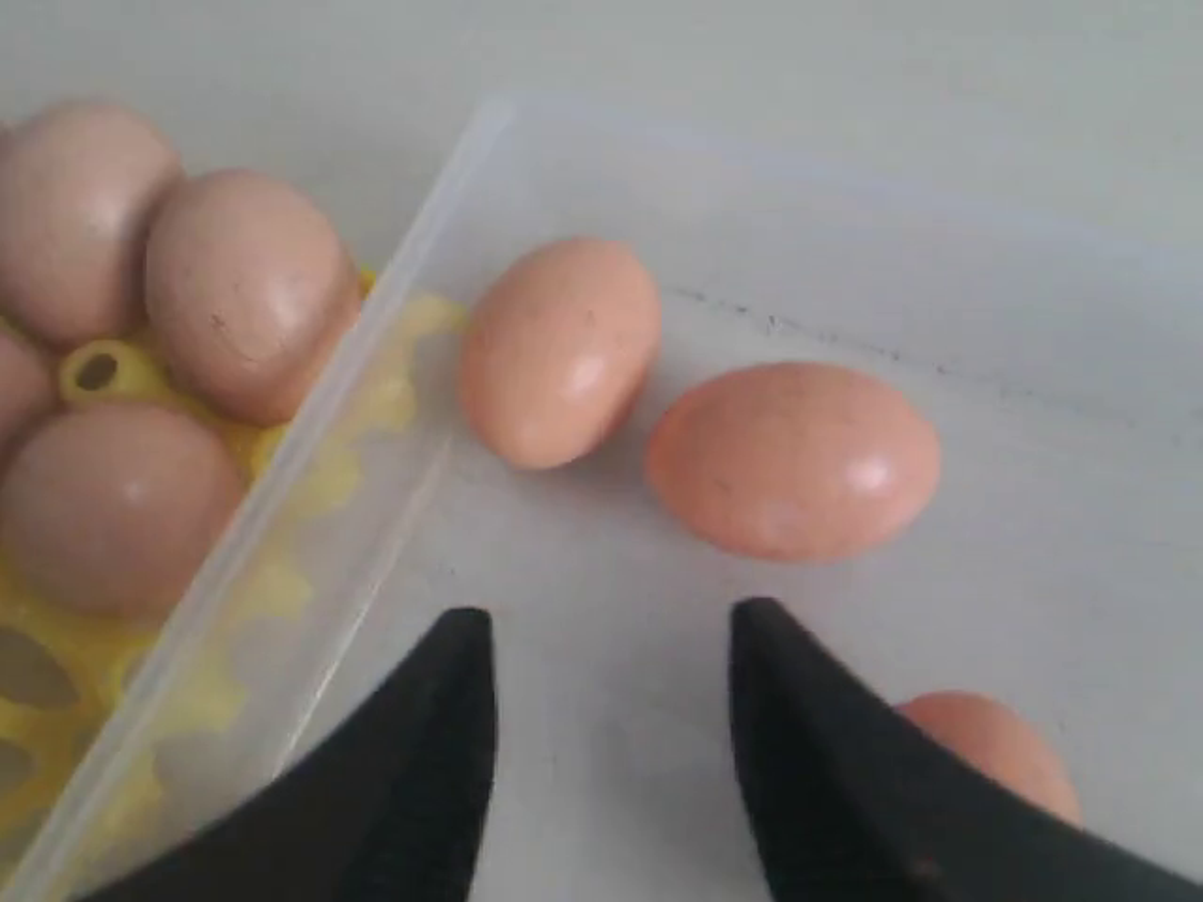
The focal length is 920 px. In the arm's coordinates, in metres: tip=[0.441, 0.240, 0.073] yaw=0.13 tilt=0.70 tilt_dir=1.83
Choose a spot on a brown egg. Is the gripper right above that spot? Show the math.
Brown egg: at (89, 170)
Going straight down, the gripper lands at: (639, 699)
Offset right in the picture ≈ -0.107 m
Offset up in the picture ≈ 0.099 m
Picture right, in the arm's axes = (cos(yaw), sin(yaw)) = (cos(0.13), sin(0.13)) = (0.992, 0.130)
Picture up, in the arm's axes = (-sin(yaw), cos(yaw)) = (-0.130, 0.992)
Move = offset right * picture right + offset up * picture up = -0.107 * (0.992, 0.130) + 0.099 * (-0.130, 0.992) = (-0.119, 0.084) m
New position = tip + move = (0.441, 0.240) + (-0.119, 0.084) = (0.322, 0.324) m
Distance to move = sqrt((-0.119)^2 + 0.084^2) = 0.146 m
Lined up (within 0.02 m)? 0.146 >= 0.02, so no
